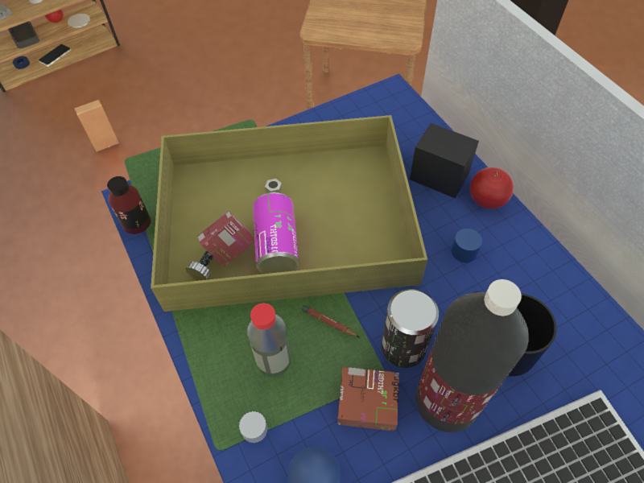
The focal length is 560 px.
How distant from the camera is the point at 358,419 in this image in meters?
0.728

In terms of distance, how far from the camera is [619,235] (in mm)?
898

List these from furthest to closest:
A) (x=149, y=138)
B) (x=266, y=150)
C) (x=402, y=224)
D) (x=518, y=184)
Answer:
(x=149, y=138), (x=518, y=184), (x=266, y=150), (x=402, y=224)

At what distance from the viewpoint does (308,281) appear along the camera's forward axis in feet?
2.702

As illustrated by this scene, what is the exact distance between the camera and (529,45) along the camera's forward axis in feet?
2.957

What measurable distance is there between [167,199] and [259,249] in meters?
0.204

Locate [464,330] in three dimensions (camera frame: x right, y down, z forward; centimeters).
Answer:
(14.2, 8.8, 55.1)

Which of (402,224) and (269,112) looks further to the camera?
(269,112)

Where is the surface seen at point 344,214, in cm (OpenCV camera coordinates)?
(3.8, -4.6, 94.6)

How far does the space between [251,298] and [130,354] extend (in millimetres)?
1136

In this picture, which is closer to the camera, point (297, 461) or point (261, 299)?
point (297, 461)

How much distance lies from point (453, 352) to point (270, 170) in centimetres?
54.9

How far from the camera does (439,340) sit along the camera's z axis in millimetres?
596

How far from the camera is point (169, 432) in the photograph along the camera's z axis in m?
1.675

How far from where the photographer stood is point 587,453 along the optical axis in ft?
2.340

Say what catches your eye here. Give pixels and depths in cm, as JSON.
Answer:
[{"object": "bottle", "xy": [128, 205], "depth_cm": 87.6}, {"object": "box", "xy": [443, 159], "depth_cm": 91.0}, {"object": "can", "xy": [409, 328], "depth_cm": 70.0}]

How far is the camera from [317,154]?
1.022m

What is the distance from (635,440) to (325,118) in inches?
28.86
